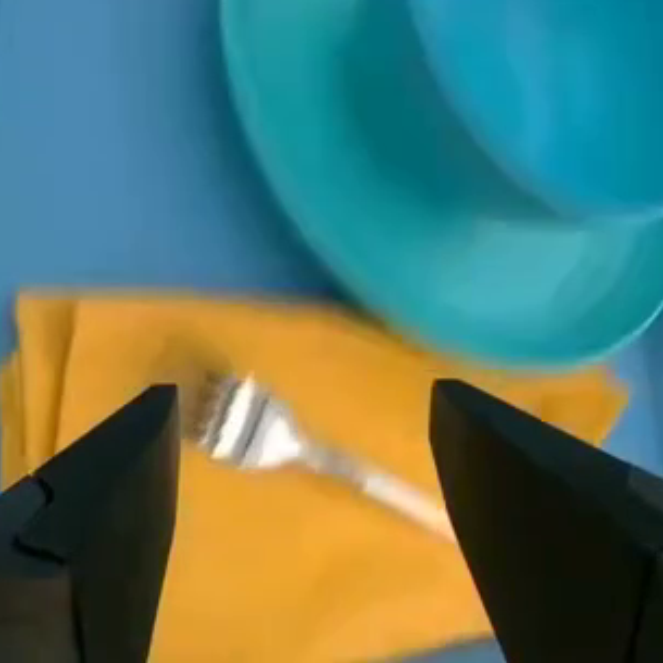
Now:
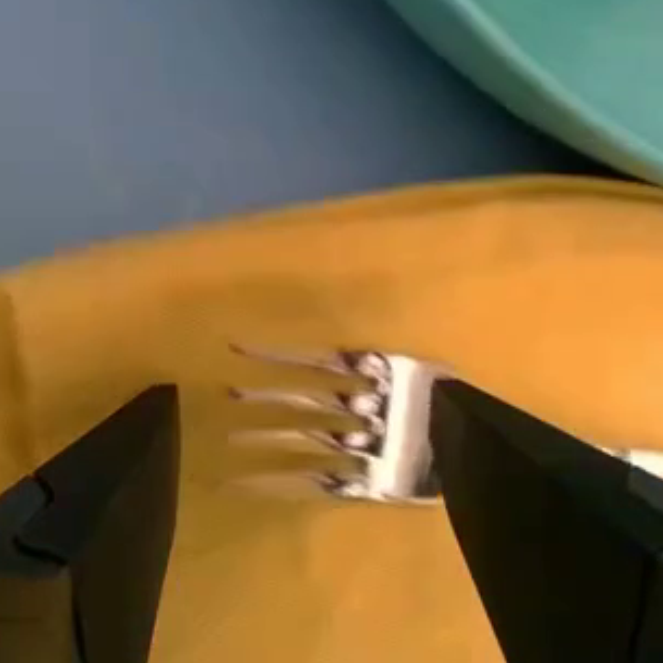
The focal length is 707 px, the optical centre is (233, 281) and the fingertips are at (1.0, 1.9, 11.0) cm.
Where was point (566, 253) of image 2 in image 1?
[347, 360]
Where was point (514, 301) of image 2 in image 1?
[320, 377]
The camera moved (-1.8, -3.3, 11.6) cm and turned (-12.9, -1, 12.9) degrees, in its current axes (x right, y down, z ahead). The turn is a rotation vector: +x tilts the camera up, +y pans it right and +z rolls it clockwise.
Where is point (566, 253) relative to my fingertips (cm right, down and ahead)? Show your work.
Match in image 1: (347, 360)
Lens distortion: small
With the camera's turn undone = (347, 360) rotated by (12.9, 1, -12.9) degrees = (357, 172)
Parallax in x = 357 - 566 = -209 px
Pixels from centre = 357 - 233 = 124 px
Depth = (focal length * move right - pixels from centre * move ahead) / parallax = (707 * (-1.8) - 124 * 11.6) / (-209) = (-1272.6 - 1438.4) / (-209) = -2711 / (-209) = 13.0 cm
Right of the camera = (x - centre x) * depth / focal length = (566 - 233) * 13.0 / 707 = 6.1 cm
Down from the camera = (y - centre y) * depth / focal length = (253 - 281) * 13.0 / 707 = -0.5 cm
Offset = (right, down, depth) - fingertips = (6.1, -0.5, 13.0) - (1.0, 1.9, 11.0) = (5.1, -2.4, 2.0) cm
Between the fingers? no
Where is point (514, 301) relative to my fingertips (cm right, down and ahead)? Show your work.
Match in image 1: (320, 377)
Lens distortion: small
With the camera's turn undone = (320, 377) rotated by (12.9, 1, -12.9) degrees = (334, 195)
Parallax in x = 334 - 514 = -180 px
Pixels from centre = 334 - 233 = 101 px
Depth = (focal length * move right - pixels from centre * move ahead) / parallax = (707 * (-1.8) - 101 * 11.6) / (-180) = (-1272.6 - 1171.6) / (-180) = -2444.2 / (-180) = 13.6 cm
Right of the camera = (x - centre x) * depth / focal length = (514 - 233) * 13.6 / 707 = 5.4 cm
Down from the camera = (y - centre y) * depth / focal length = (301 - 281) * 13.6 / 707 = 0.4 cm
Offset = (right, down, depth) - fingertips = (5.4, 0.4, 13.6) - (1.0, 1.9, 11.0) = (4.4, -1.5, 2.6) cm
Between the fingers? no
